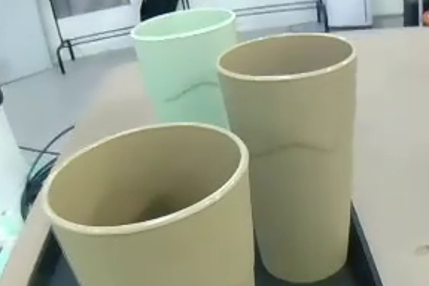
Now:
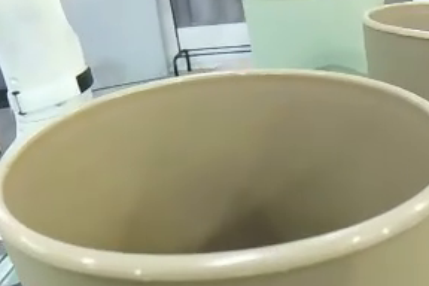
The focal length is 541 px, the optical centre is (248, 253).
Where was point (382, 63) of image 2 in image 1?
[228, 94]
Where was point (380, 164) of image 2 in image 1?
[222, 167]
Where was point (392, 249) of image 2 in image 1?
[216, 207]
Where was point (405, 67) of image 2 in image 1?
[242, 97]
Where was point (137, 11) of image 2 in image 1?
[17, 8]
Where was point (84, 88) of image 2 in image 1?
out of view
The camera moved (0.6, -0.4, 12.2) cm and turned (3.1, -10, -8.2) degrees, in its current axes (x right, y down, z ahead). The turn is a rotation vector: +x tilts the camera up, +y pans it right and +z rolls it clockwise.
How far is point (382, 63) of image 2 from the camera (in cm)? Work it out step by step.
Same point in image 1: (228, 94)
Lens distortion: too large to triangulate
Depth by eye ≈ 18.1 cm
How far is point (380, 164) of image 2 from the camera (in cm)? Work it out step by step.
Same point in image 1: (222, 167)
Lens distortion: small
With the camera's turn undone = (222, 167) rotated by (-3.1, 10, 8.2) degrees = (327, 200)
Disparity in x = 327 - 380 = -53 px
Pixels from centre = 327 - 248 = 79 px
Depth = (focal length * move right - pixels from centre * move ahead) / disparity = (541 * 0.6 - 79 * 12.2) / (-53) = (324.6 - 963.8) / (-53) = -639.2 / (-53) = 12.1 cm
